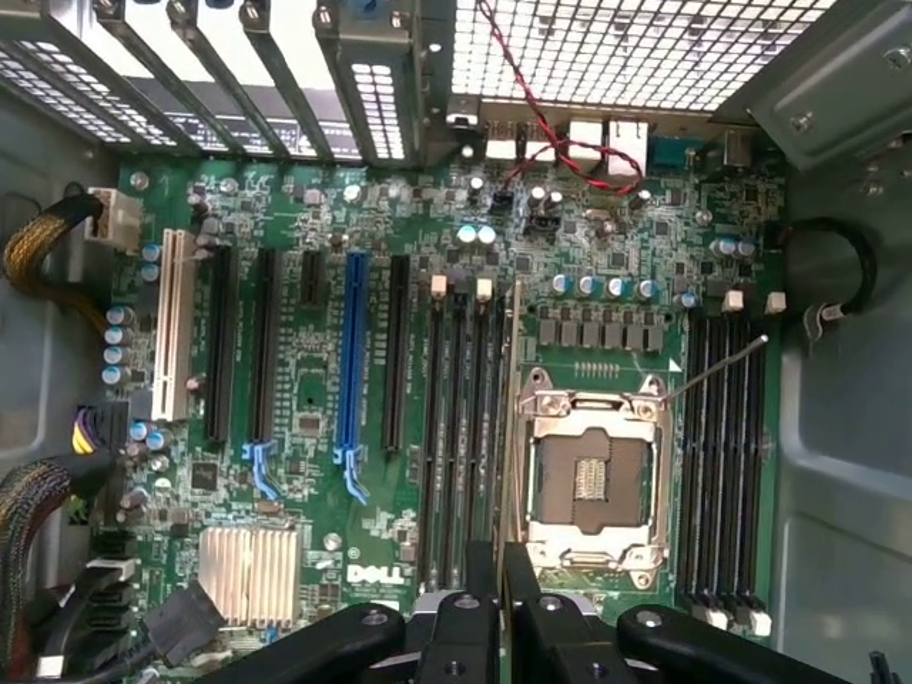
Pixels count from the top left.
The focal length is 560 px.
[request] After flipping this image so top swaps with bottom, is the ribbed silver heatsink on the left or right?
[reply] left
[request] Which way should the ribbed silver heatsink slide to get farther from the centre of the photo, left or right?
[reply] left
